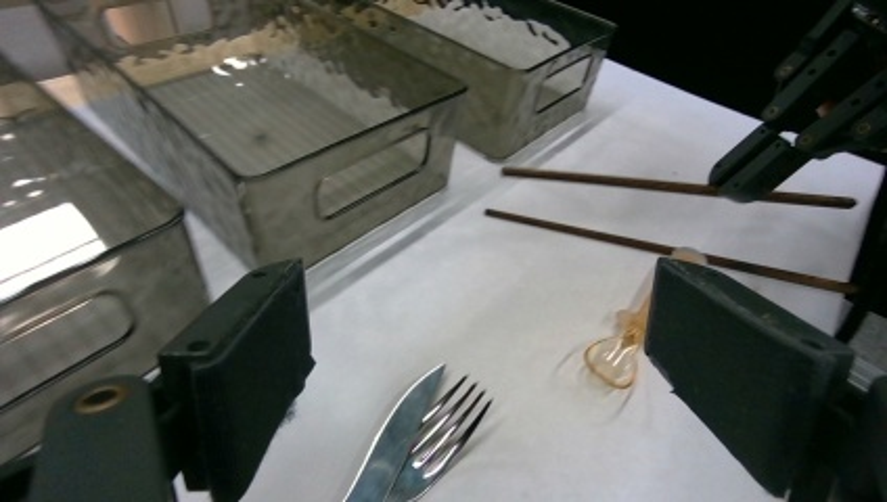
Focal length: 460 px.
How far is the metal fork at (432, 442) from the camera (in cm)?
19.9
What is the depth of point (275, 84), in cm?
39.7
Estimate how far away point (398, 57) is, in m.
0.307
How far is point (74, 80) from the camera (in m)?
0.356
